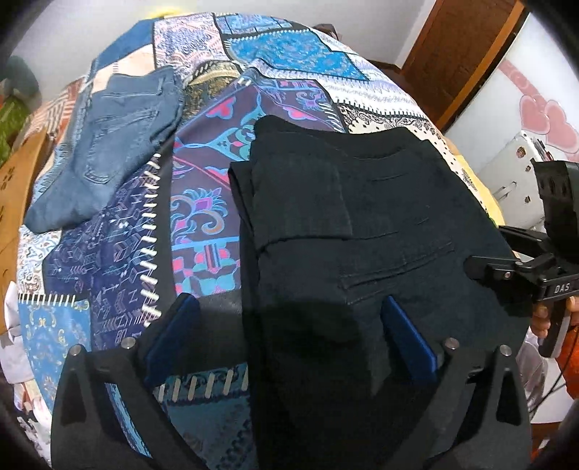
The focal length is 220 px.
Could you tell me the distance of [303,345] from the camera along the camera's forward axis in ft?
0.298

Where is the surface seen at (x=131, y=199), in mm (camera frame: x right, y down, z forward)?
(-129, -28, 145)

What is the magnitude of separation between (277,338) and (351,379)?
0.133 feet

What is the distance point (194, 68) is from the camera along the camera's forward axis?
1.027 feet

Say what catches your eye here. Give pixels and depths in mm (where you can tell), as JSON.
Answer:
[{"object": "white sewing machine", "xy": [517, 170]}, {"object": "folded black trousers", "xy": [361, 231], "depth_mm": 119}]

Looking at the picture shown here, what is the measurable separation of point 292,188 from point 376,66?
7.548 feet

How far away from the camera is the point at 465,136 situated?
93.8 centimetres

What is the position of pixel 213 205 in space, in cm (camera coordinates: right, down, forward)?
(-5.5, -2.0, 15.0)

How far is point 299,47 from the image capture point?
0.353 metres

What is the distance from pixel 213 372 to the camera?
0.094m

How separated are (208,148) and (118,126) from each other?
0.719 feet

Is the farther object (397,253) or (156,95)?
(156,95)

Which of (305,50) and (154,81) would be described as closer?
(154,81)

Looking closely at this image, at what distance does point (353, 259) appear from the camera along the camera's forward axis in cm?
10.8

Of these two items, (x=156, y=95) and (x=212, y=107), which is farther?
(x=156, y=95)

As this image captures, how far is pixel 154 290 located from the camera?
0.371 ft

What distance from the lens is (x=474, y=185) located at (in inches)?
10.97

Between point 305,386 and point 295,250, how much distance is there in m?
0.063
